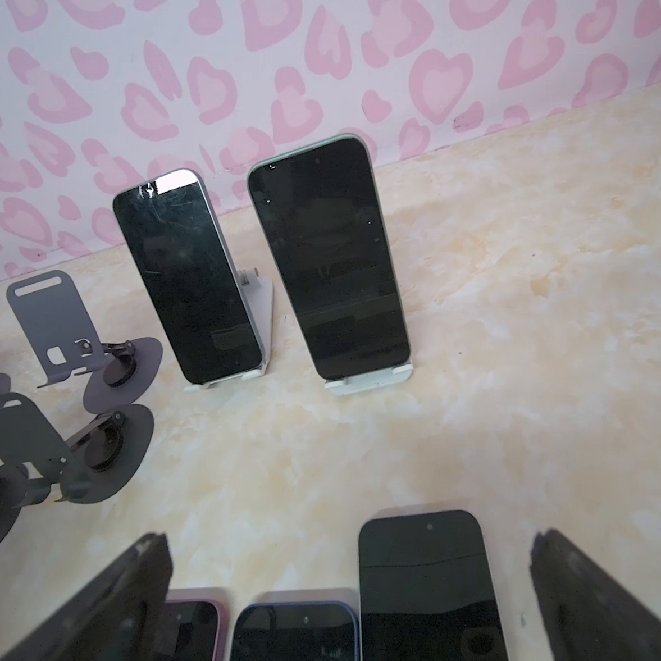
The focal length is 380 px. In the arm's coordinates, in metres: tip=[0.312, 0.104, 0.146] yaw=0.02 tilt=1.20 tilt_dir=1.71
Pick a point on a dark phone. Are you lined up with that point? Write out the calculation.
Dark phone: at (431, 616)
Where the gripper would land if lowered vertically: (422, 623)
Error right in the image ≈ 0.005 m
Error up in the image ≈ 0.003 m
Image right, in the arm's axes = (cos(yaw), sin(yaw)) = (cos(0.02), sin(0.02)) = (1.000, 0.020)
Image up, in the arm's axes = (-sin(yaw), cos(yaw)) = (-0.020, 1.000)
Move = error right × image right + error up × image up = 0.005 × (1.000, 0.020) + 0.003 × (-0.020, 1.000) = (0.005, 0.003) m
Target = tip + move = (0.312, 0.104) + (0.005, 0.003) = (0.317, 0.107) m
Distance to move = √(0.005² + 0.003²) = 0.006 m
Lined up (within 0.02 m)? 0.006 < 0.02, so yes
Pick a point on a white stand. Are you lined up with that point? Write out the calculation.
White stand: at (393, 375)
Where the gripper would land if lowered vertically: (422, 623)
Error right in the image ≈ -0.003 m
Error up in the image ≈ 0.139 m
Image right, in the arm's axes = (cos(yaw), sin(yaw)) = (cos(0.02), sin(0.02)) = (1.000, 0.020)
Image up, in the arm's axes = (-sin(yaw), cos(yaw)) = (-0.020, 1.000)
Move = error right × image right + error up × image up = -0.003 × (1.000, 0.020) + 0.139 × (-0.020, 1.000) = (-0.006, 0.139) m
Target = tip + move = (0.312, 0.104) + (-0.006, 0.139) = (0.306, 0.243) m
Distance to move = √((-0.006)² + 0.139²) = 0.139 m
Lined up (within 0.02 m)? 0.139 ≥ 0.02, so no
